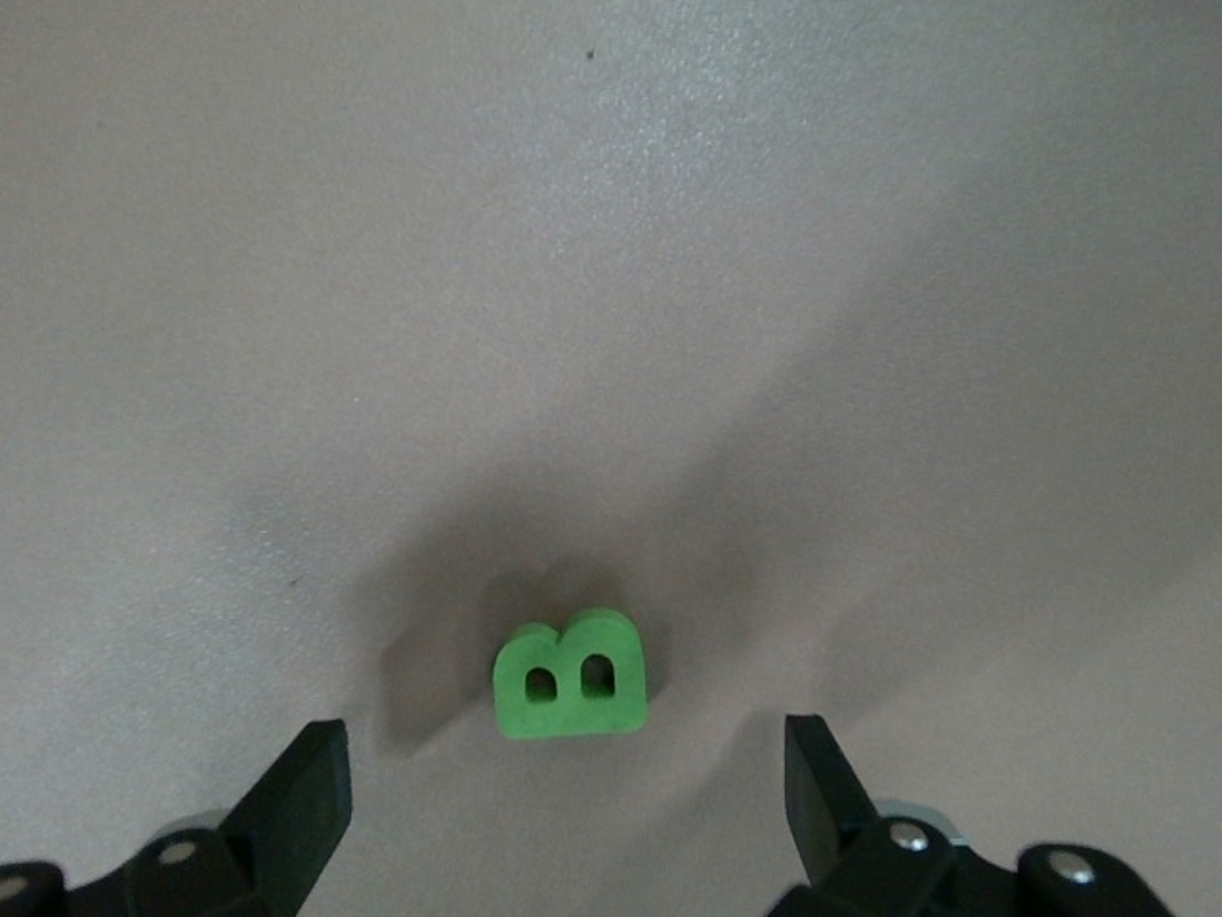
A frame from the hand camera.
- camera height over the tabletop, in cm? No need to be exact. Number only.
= 15
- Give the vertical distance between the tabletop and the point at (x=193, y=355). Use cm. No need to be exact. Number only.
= 0
